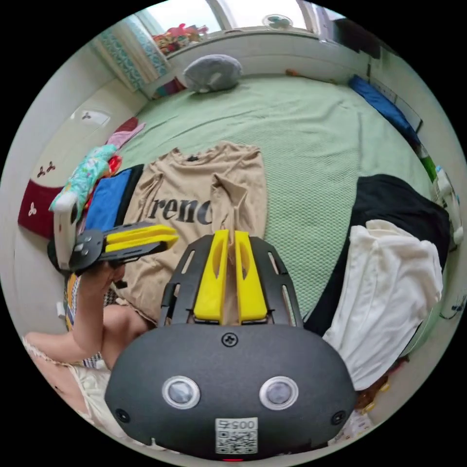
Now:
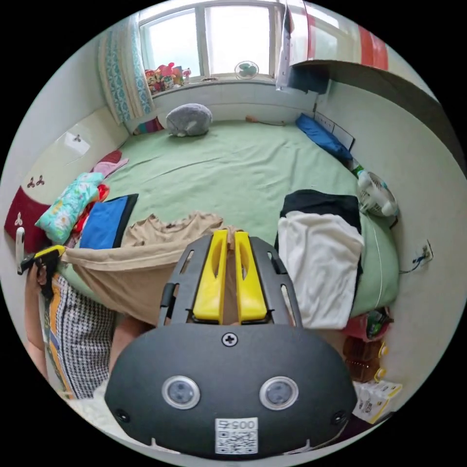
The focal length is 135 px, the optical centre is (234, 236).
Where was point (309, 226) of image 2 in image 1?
[402, 261]
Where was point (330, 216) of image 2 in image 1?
[427, 246]
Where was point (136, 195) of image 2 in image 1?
[142, 166]
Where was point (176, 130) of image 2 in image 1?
[197, 85]
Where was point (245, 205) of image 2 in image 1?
[292, 184]
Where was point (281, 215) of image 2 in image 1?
[355, 218]
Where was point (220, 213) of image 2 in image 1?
[248, 195]
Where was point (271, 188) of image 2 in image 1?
[332, 158]
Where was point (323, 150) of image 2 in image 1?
[388, 122]
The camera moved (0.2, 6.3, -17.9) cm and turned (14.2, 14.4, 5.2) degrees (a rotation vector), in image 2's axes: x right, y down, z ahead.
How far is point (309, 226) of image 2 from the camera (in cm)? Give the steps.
Match in image 1: (402, 261)
Lens distortion: too large to triangulate
Depth by eye ≈ 30.3 cm
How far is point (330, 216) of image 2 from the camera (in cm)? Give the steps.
Match in image 1: (427, 246)
Lens distortion: too large to triangulate
Depth by eye ≈ 29.6 cm
